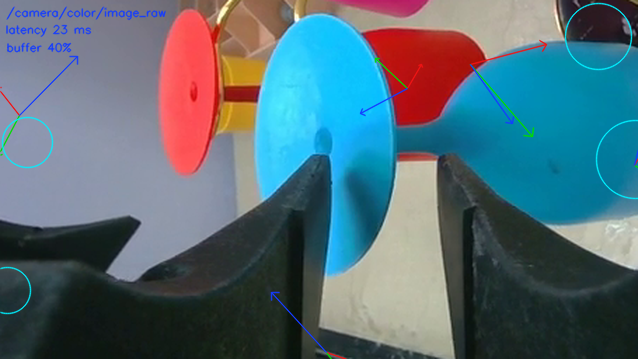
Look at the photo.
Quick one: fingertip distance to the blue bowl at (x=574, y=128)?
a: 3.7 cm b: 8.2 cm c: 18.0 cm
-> b
